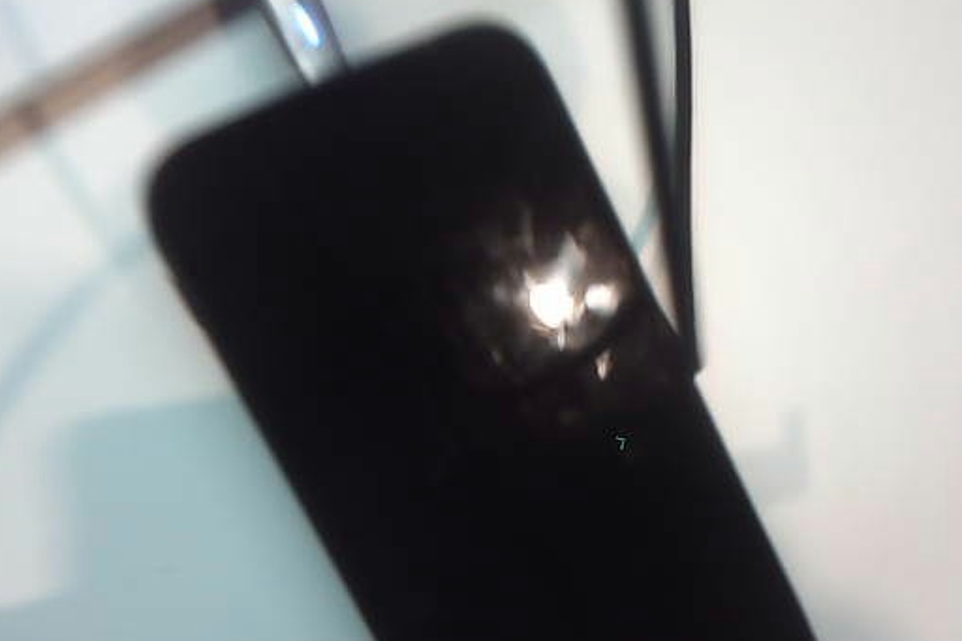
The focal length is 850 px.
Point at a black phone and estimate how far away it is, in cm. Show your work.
Location: (395, 249)
Opposite edges: (323, 541), (687, 361)
Apparent span = sqrt((687 - 323)**2 + (541 - 361)**2) = 406 px
Real span ~ 7.9 cm
Depth = focal length * real span / apparent span = 850 * 7.9 / 406 = 16.5 cm
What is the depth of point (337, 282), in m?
0.149
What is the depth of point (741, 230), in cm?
19.2
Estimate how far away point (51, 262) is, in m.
0.143
